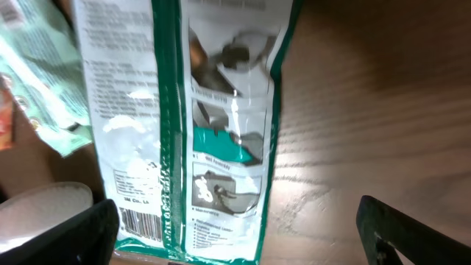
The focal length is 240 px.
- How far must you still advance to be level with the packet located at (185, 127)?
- 69 millimeters.
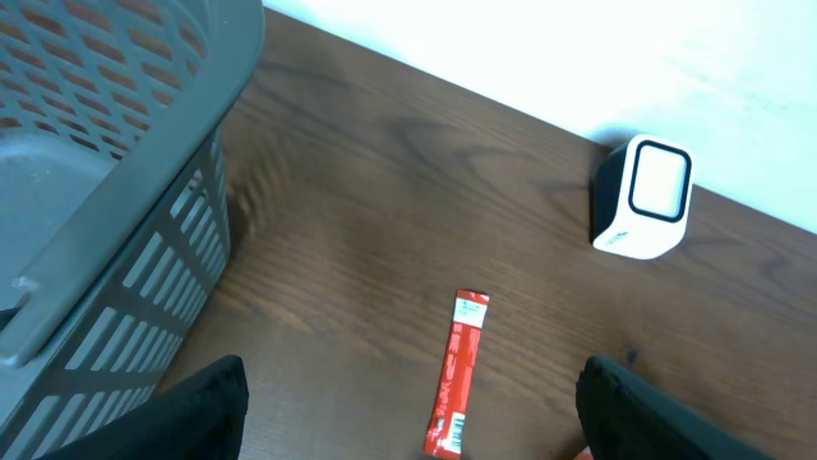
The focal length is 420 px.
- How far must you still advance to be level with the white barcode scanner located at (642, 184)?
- 360 millimeters.
